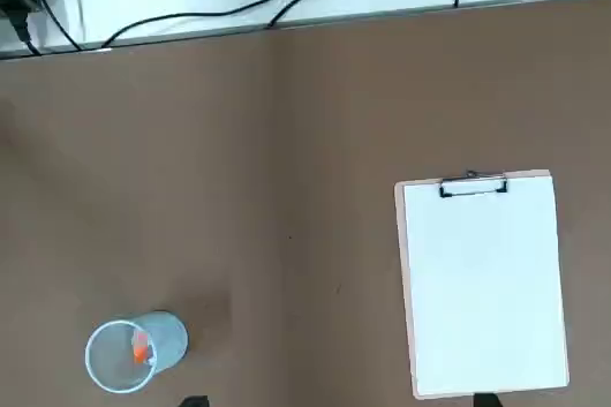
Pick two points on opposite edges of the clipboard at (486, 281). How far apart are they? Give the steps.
True size ≈ 22.2 cm
Edges: (403, 288), (559, 276)
Size in the image = √((559 - 403)² + (288 - 276)²) = 156 px
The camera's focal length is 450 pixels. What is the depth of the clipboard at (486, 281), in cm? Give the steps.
Distance from the camera = focal length · true size / size in the image = 450 · 22.2 / 156 = 64.0 cm
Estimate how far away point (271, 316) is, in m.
0.637
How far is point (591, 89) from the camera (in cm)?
63.6
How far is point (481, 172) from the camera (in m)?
0.636
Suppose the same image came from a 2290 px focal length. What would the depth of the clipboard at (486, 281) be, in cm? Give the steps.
Distance from the camera = focal length · true size / size in the image = 2290 · 22.2 / 156 = 325.9 cm
